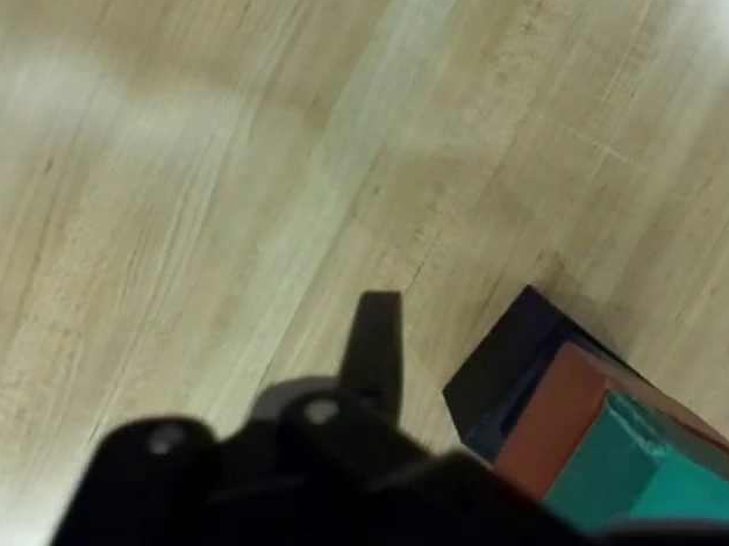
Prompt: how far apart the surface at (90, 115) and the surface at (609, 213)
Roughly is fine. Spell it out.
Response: nine inches

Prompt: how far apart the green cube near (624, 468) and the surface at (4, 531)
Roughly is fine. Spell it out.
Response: twelve inches

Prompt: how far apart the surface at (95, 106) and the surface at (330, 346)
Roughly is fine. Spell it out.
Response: six inches

